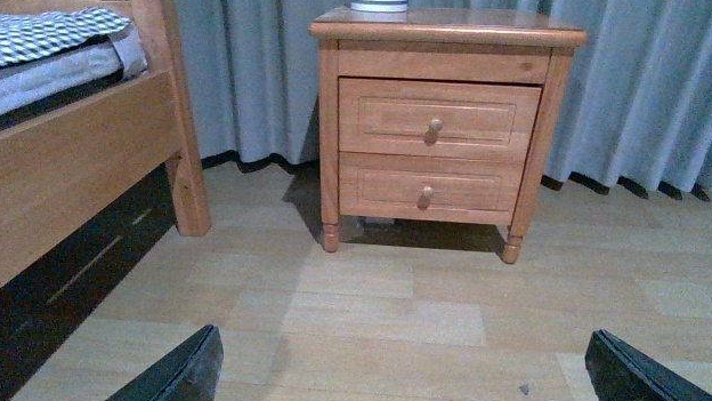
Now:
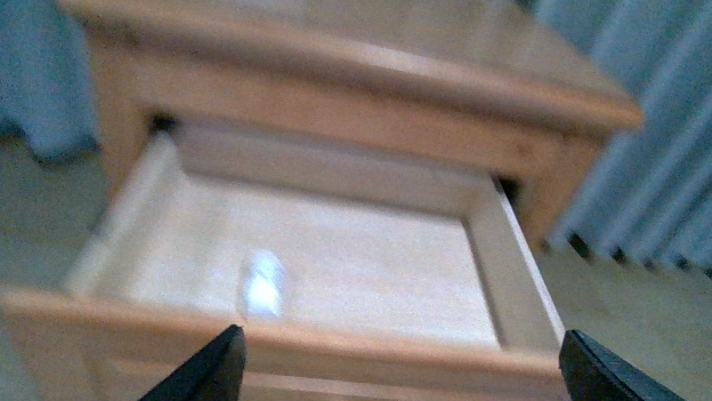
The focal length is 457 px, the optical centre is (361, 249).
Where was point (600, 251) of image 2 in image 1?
out of view
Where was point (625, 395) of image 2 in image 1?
on the gripper
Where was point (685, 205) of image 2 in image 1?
out of view
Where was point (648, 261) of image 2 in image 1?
out of view
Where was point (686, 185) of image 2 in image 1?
out of view
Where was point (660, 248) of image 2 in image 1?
out of view
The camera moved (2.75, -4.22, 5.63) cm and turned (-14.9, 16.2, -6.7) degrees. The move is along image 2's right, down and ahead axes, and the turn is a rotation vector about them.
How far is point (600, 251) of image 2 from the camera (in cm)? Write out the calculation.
Match in image 1: out of view, so can't triangulate
Depth by eye: about 104.9 cm
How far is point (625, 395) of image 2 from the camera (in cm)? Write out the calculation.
Match in image 1: it moves with the camera, so can't triangulate
Depth by eye: about 7.9 cm
